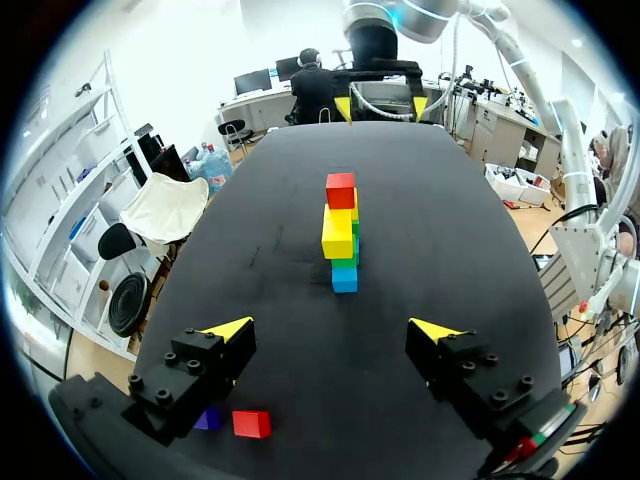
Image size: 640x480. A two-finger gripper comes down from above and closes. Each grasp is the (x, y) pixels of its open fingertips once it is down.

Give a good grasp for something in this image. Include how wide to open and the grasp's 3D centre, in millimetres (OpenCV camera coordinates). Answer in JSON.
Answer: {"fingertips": [[317, 212], [361, 212]], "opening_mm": 50, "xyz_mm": [11, -37, 240]}

